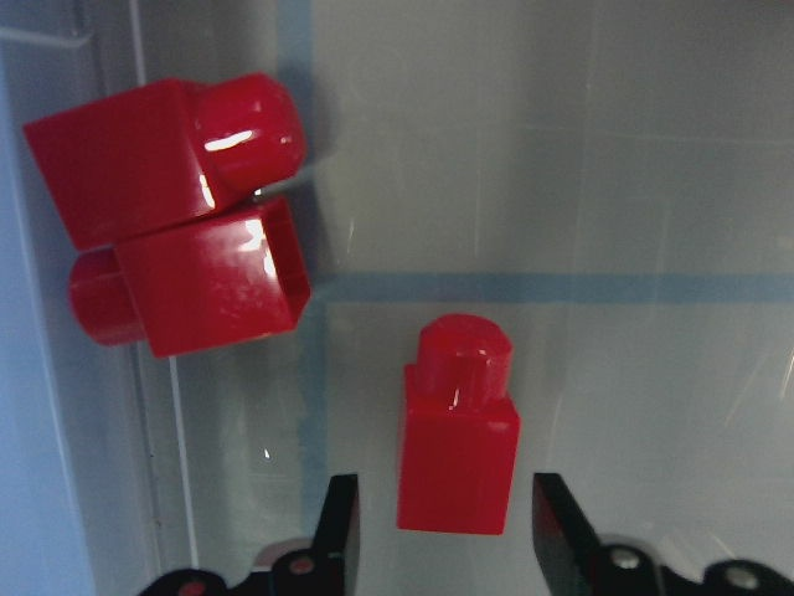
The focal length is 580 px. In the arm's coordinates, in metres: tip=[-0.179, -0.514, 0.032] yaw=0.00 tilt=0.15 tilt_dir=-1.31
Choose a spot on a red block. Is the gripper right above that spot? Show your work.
Red block: at (457, 428)
Going straight down, the gripper lands at: (444, 506)
Error right in the image ≈ 0.003 m
Error up in the image ≈ 0.028 m
Image right, in the arm's axes = (cos(yaw), sin(yaw)) = (cos(0.00), sin(0.00)) = (1.000, 0.000)
Image up, in the arm's axes = (-sin(yaw), cos(yaw)) = (0.000, 1.000)
Move = error right · image right + error up · image up = 0.003 · (1.000, 0.000) + 0.028 · (0.000, 1.000) = (0.003, 0.028) m
Goal = tip + move = (-0.179, -0.514) + (0.003, 0.028) = (-0.176, -0.486) m
Distance to move = √(0.003² + 0.028²) = 0.028 m
Lined up (within 0.02 m)? 0.028 ≥ 0.02, so no
